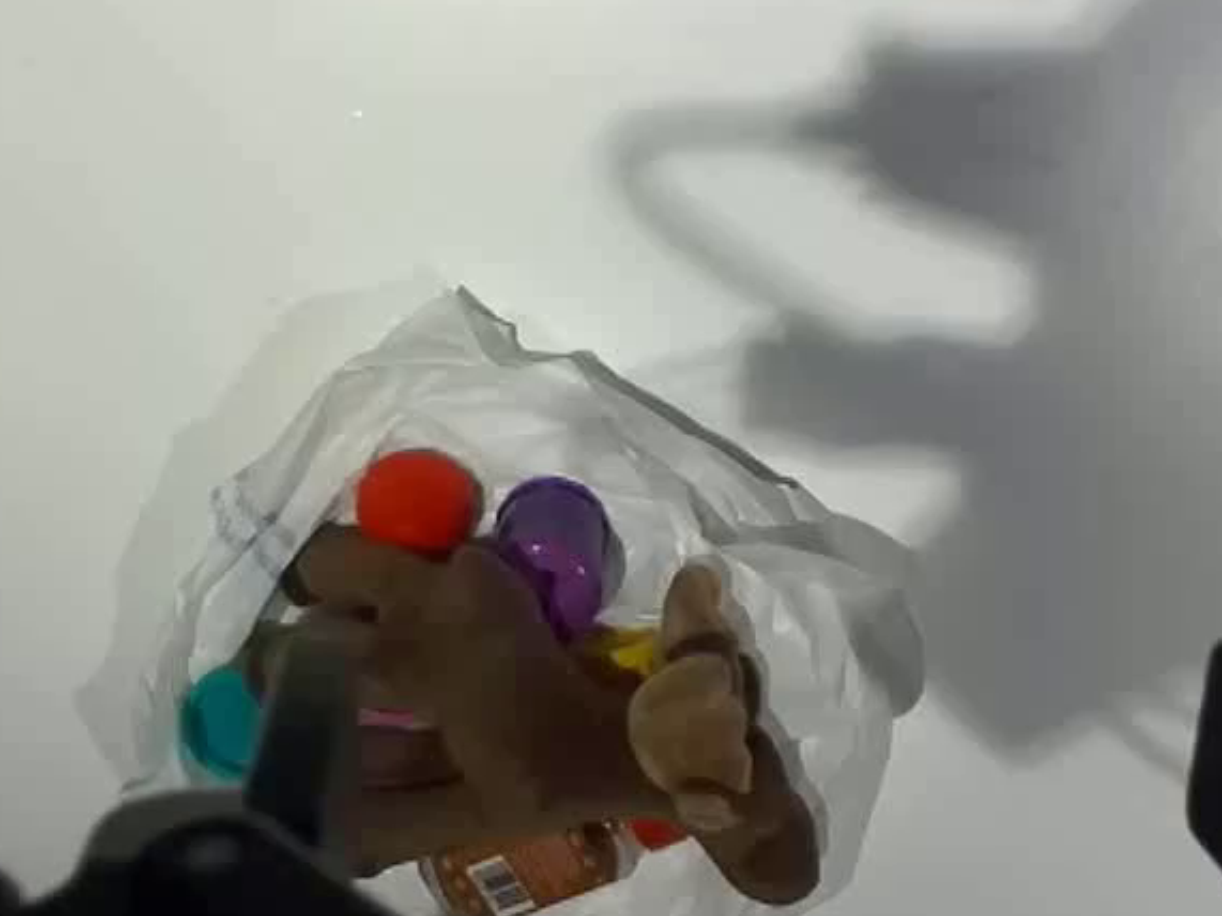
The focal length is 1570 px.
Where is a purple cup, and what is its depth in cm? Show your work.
Pixel: (553, 529)
Edge pixels: (522, 485), (602, 604)
Apparent size = √((602 - 522)² + (604 - 485)²) = 143 px
Real size ≈ 5.5 cm
Depth = focal length × real size / apparent size = 1570 × 5.5 / 143 = 60.4 cm
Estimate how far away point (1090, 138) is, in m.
0.547
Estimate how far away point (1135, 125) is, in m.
0.543
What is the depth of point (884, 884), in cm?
67.7
